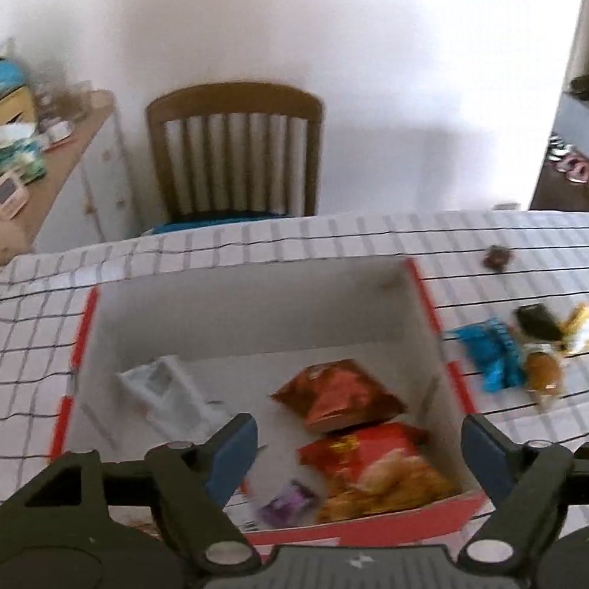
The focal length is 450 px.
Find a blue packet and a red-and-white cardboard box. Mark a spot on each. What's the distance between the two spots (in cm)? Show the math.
Blue packet: at (490, 349), depth ≈ 39.5 cm
Red-and-white cardboard box: at (422, 301), depth ≈ 33.4 cm
Gap across the image ≈ 8.4 cm
Depth gap = 39.5 - 33.4 = 6.1 cm
Total distance = sqrt(gap across the image^2 + depth gap^2) = sqrt(8.4^2 + 6.1^2) = 10.4 cm
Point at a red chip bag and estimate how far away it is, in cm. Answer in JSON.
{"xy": [377, 465], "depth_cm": 27.0}
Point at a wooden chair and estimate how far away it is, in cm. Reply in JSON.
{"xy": [237, 151], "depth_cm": 102.6}
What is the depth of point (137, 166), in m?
1.006
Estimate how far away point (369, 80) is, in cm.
101.0
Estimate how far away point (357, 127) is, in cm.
109.9
